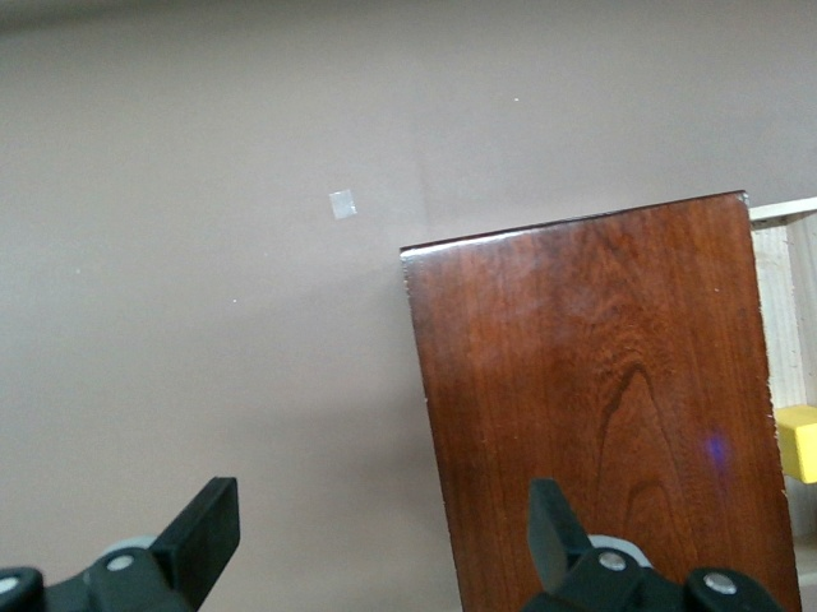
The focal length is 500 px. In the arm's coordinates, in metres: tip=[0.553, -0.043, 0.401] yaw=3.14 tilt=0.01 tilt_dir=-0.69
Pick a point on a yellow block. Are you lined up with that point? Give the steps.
Yellow block: at (798, 420)
Where the gripper would land: (407, 337)
Offset right in the picture ≈ 0.341 m
Offset up in the picture ≈ -0.060 m
Picture right, in the arm's axes = (cos(yaw), sin(yaw)) = (cos(3.14), sin(3.14)) = (-1.000, 0.002)
Picture up, in the arm's axes = (-sin(yaw), cos(yaw)) = (-0.002, -1.000)
Move = offset right × picture right + offset up × picture up = 0.341 × (-1.000, 0.002) + (-0.060) × (-0.002, -1.000) = (-0.341, 0.061) m
Goal = tip + move = (0.553, -0.043) + (-0.341, 0.061) = (0.212, 0.018) m
Distance to move = √((-0.341)² + 0.061²) = 0.346 m
Lined up (within 0.02 m)? 0.346 ≥ 0.02, so no
